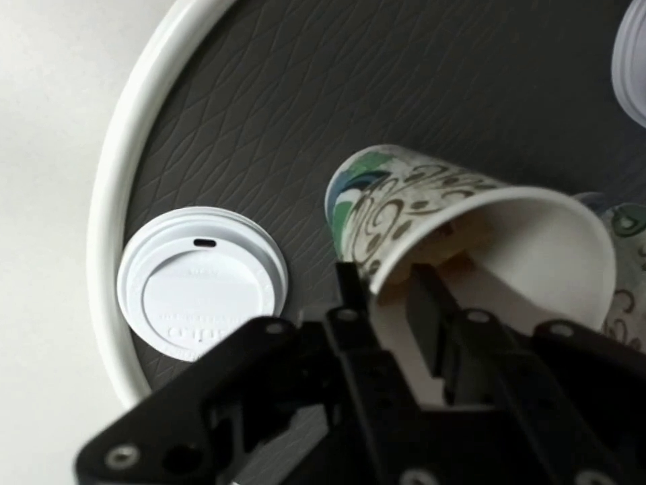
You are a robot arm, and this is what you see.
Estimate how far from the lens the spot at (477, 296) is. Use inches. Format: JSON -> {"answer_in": 8.3}
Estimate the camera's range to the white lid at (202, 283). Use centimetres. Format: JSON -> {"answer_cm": 25.5}
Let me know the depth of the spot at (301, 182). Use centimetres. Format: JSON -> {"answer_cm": 25.9}
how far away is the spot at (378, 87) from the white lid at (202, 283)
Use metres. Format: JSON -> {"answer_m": 0.133}
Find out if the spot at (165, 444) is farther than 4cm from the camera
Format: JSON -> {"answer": true}
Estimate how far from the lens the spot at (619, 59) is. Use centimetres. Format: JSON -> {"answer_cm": 25.1}
